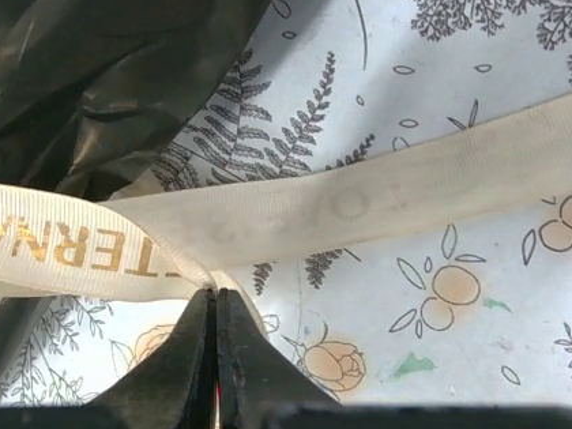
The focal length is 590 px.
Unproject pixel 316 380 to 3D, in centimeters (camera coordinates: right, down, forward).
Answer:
(0.9, 5.2, 18.6)

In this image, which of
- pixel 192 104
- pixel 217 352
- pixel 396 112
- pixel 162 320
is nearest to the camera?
pixel 217 352

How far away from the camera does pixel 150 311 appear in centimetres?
20.5

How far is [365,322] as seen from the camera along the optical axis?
181 mm

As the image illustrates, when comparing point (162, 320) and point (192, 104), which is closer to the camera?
point (192, 104)

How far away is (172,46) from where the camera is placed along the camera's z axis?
14.6 cm

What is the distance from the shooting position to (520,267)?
16.8 cm

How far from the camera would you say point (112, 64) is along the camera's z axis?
0.142 m

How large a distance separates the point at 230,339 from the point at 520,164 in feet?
0.334

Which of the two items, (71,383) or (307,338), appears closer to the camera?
(307,338)

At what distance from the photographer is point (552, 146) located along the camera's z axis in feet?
0.539

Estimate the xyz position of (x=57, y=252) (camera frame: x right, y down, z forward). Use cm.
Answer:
(-5.8, 1.0, 14.3)

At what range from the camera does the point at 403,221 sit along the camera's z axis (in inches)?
6.96

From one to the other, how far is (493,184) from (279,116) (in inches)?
2.59

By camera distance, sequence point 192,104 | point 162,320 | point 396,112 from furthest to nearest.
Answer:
point 162,320
point 396,112
point 192,104

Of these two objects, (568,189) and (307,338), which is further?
(307,338)

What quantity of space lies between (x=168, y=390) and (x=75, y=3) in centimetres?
8.9

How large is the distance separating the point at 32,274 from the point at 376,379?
4.12 inches

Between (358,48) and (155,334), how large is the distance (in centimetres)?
11.7

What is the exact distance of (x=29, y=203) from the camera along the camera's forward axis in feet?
0.449

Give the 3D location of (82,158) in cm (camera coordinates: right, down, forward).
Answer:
(-5.4, -1.5, 15.2)

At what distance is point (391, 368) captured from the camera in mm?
179

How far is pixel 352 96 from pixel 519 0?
50 mm
